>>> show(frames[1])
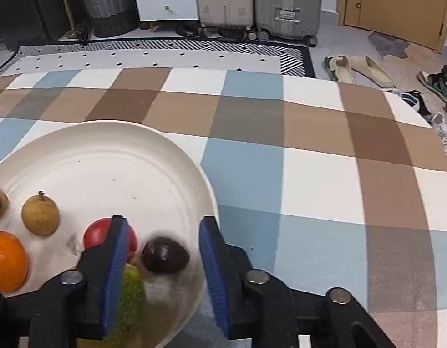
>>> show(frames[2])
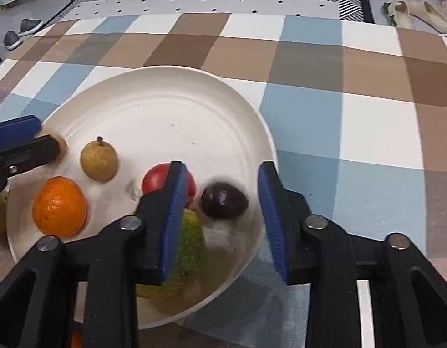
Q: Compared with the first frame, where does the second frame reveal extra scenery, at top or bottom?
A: bottom
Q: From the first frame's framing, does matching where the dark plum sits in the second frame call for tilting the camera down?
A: yes
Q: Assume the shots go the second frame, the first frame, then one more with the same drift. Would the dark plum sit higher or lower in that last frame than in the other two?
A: lower
